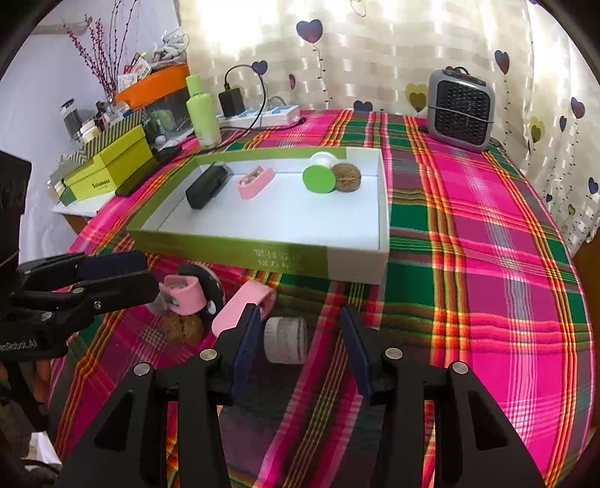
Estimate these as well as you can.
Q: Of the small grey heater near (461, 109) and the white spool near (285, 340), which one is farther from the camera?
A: The small grey heater
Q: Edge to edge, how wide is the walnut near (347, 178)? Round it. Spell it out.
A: One inch
